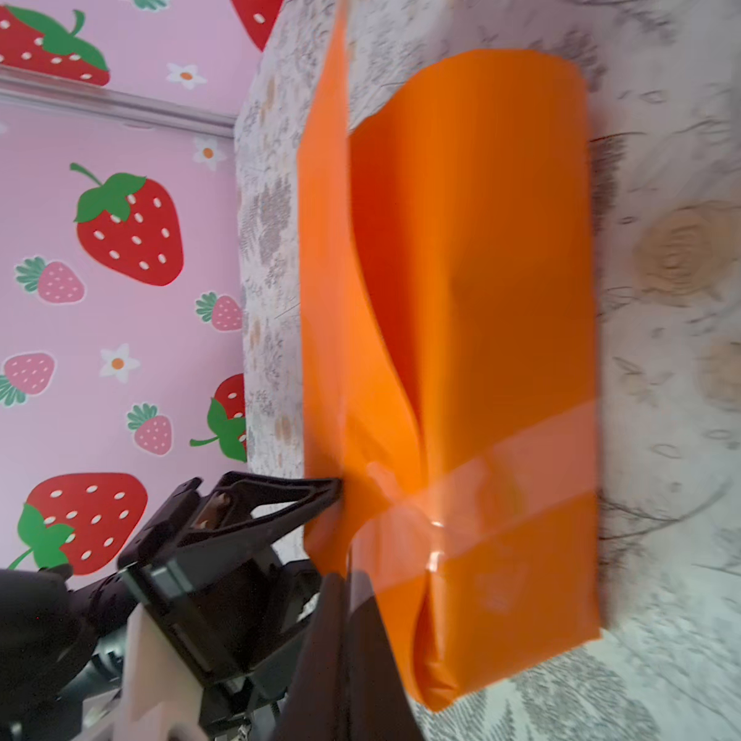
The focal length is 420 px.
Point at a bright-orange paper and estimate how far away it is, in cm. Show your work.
Position in the image: (451, 351)
Endpoints: (442, 62), (457, 696)
Size in the image = sqrt((457 - 442)^2 + (696 - 62)^2) = 634 px
Physical size: about 19.1 cm
Depth = focal length * physical size / size in the image = 420 * 19.1 / 634 = 12.7 cm
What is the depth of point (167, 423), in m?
0.76
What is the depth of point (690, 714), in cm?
13.8
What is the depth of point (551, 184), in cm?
13.7
